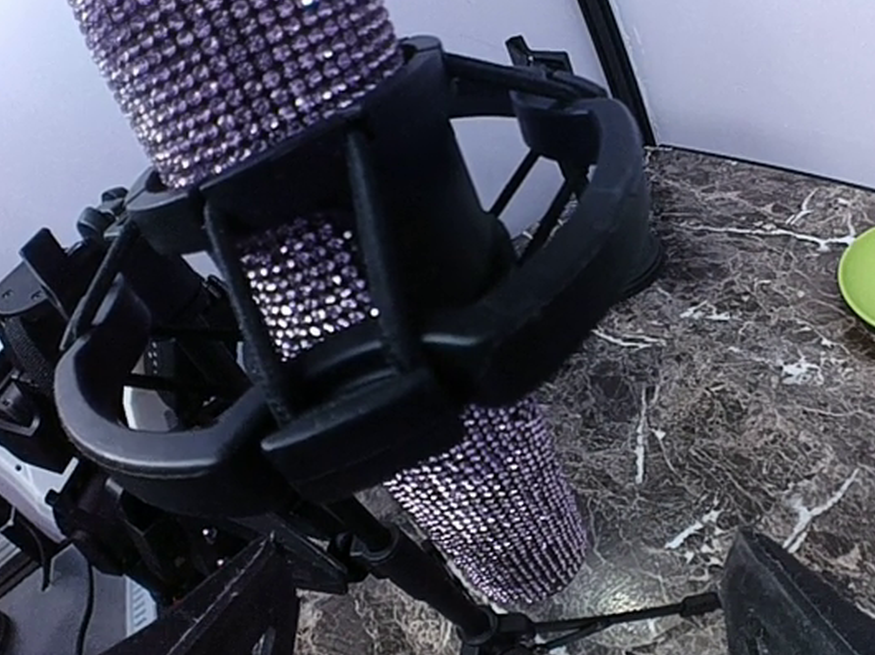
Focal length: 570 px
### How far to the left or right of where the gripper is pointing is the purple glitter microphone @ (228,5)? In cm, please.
Approximately 3.2cm left.

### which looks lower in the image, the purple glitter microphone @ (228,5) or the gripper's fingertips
The gripper's fingertips are lower in the image.

